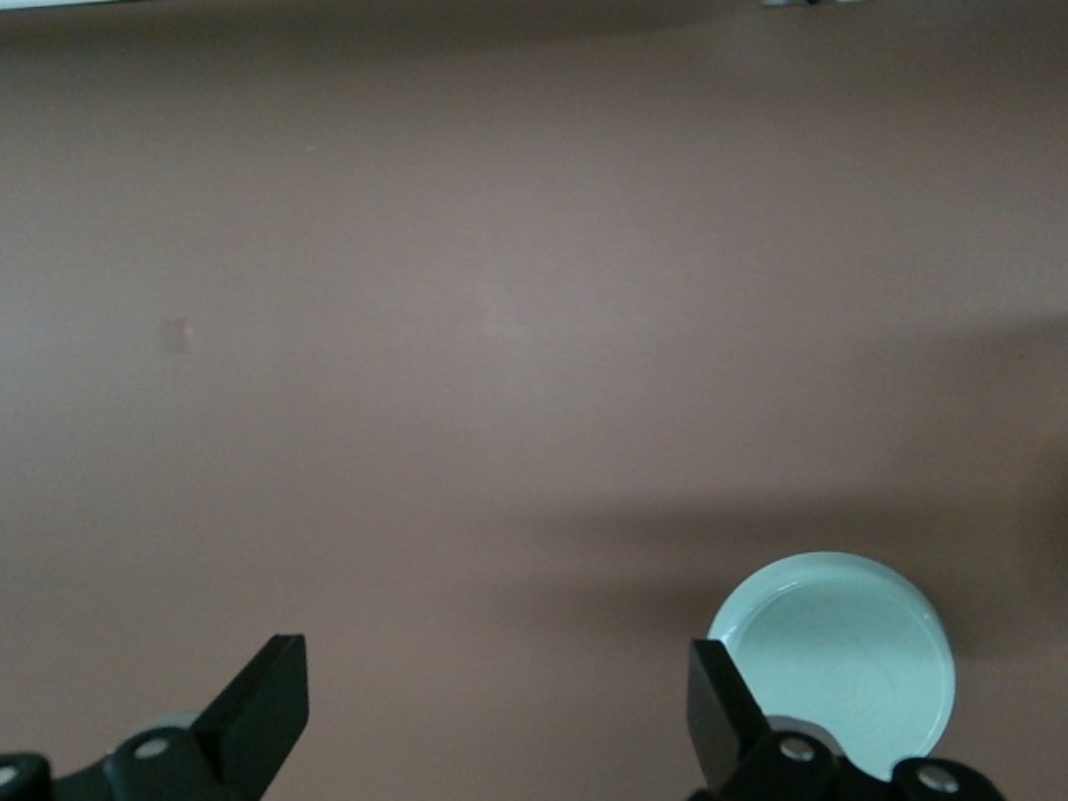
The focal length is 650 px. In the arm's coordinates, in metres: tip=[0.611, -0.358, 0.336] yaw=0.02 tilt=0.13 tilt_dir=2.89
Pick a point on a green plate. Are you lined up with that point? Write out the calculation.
Green plate: at (835, 641)
Where the gripper would land: (583, 463)
Error right in the picture ≈ 0.181 m
Error up in the picture ≈ -0.127 m
Picture right, in the arm's axes = (cos(yaw), sin(yaw)) = (cos(0.02), sin(0.02)) = (1.000, 0.020)
Picture up, in the arm's axes = (-sin(yaw), cos(yaw)) = (-0.020, 1.000)
Move = error right · picture right + error up · picture up = 0.181 · (1.000, 0.020) + (-0.127) · (-0.020, 1.000) = (0.184, -0.123) m
Target = tip + move = (0.611, -0.358) + (0.184, -0.123) = (0.795, -0.481) m
Distance to move = √(0.184² + (-0.123)²) = 0.221 m
Lined up (within 0.02 m)? 0.221 ≥ 0.02, so no
